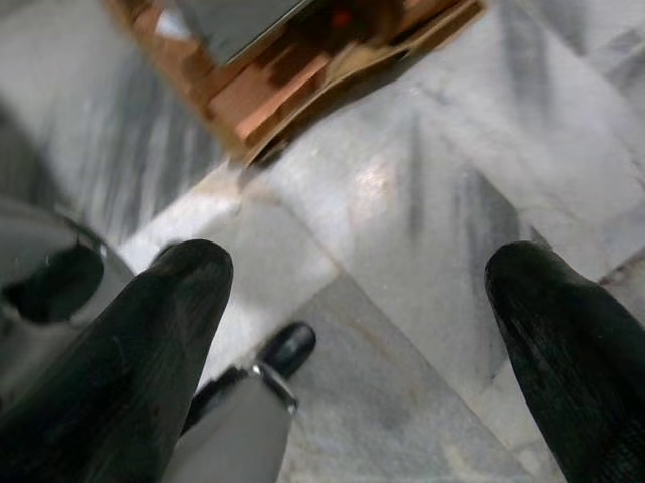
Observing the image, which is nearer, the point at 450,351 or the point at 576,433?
the point at 576,433

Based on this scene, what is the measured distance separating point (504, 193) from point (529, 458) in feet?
1.459

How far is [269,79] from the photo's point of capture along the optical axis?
66.5 centimetres

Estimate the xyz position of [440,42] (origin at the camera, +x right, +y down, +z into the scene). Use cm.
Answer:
(22.2, -36.4, 75.6)

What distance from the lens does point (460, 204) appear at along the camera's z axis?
0.719m

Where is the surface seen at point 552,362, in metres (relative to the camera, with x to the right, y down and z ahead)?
(0.042, 0.023, 0.074)

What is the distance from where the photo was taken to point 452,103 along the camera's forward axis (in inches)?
29.30

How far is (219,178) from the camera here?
708 millimetres

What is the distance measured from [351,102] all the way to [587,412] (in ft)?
2.366

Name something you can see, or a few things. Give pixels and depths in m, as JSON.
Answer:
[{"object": "marble floor", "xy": [423, 231], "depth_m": 0.709}]

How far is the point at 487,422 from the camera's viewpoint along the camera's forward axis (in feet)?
2.193

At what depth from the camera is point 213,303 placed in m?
0.095

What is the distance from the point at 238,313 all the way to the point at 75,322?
31.7 cm

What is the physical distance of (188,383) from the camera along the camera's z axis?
3.37 inches

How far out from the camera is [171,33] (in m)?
0.534

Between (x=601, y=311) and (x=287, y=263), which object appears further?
(x=287, y=263)

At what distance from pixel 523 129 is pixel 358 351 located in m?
0.501
